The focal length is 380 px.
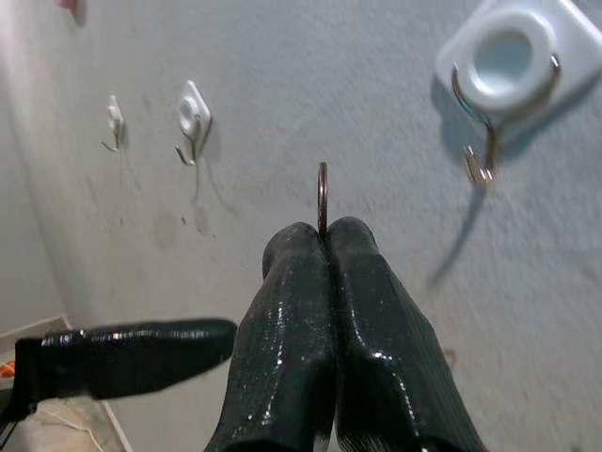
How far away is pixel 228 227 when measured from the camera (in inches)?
12.12

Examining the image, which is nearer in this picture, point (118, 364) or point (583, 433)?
point (583, 433)

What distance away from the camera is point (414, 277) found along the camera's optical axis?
0.573ft

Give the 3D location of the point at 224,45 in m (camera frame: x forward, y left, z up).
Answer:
(0.258, 0.052, 0.121)

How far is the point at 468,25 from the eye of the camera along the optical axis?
133 mm

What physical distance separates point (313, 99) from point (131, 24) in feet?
0.91

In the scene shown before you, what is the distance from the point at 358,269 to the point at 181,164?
316 mm

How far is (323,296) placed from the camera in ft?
0.21

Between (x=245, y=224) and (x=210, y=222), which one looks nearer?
(x=245, y=224)

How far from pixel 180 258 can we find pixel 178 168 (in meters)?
0.10

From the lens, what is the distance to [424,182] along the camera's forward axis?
0.537 feet

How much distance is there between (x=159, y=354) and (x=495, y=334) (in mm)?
145

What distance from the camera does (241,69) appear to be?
249 millimetres

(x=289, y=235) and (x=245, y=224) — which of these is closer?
(x=289, y=235)

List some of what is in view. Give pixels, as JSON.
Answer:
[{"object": "thin metal key ring", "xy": [323, 197]}]

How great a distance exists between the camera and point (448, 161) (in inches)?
6.05

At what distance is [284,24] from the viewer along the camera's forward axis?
0.686 ft

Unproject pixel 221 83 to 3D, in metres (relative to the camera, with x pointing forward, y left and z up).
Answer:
(0.272, 0.057, 0.100)
